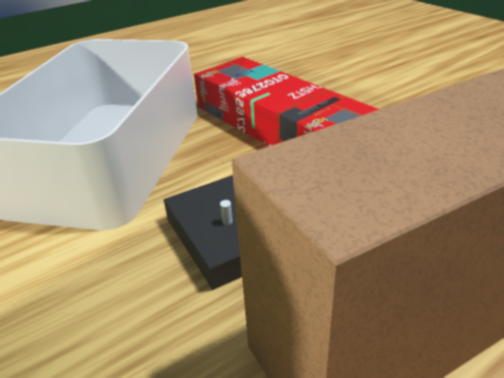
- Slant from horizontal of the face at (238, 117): 90°
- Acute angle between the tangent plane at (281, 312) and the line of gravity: 0°
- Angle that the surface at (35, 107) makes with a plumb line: 0°
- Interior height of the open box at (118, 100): 6 cm
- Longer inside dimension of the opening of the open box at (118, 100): 15 cm
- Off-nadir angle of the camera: 53°
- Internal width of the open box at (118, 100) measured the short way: 9 cm
